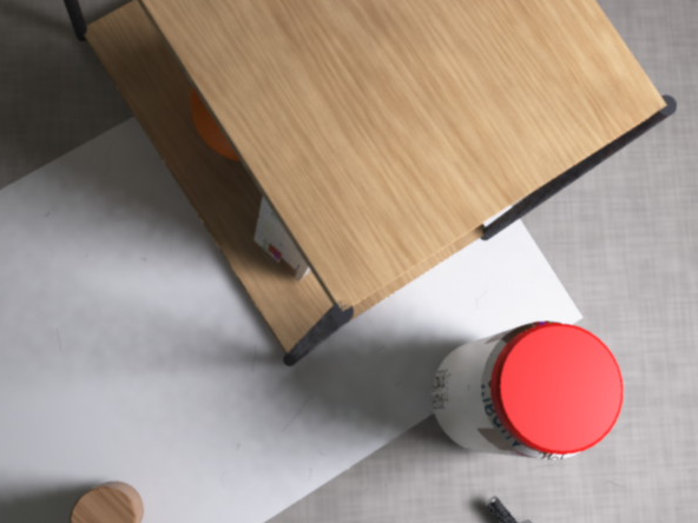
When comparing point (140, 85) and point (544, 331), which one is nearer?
point (544, 331)

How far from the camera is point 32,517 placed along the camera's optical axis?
0.621 m

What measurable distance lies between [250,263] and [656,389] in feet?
0.947

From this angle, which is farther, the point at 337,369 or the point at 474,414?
the point at 337,369

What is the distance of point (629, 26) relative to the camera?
729 millimetres

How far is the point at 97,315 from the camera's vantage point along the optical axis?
64.7 centimetres

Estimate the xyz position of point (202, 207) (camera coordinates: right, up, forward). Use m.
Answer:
(-0.096, 0.035, 0.656)

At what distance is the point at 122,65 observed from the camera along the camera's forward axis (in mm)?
665

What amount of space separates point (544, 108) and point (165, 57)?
1.116ft

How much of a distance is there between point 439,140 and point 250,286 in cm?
28.1

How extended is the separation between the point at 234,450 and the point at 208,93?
0.317m

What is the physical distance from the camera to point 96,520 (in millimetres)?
566

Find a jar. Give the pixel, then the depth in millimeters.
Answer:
(529, 391), 520 millimeters

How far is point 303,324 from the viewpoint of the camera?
0.653m

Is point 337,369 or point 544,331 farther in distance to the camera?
point 337,369

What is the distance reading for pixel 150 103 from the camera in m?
0.663

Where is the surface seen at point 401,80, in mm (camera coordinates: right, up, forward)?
(21, 72, 399)

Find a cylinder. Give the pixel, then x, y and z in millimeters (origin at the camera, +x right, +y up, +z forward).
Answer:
(106, 516), at (-138, -145, 567)

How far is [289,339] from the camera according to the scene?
0.650m
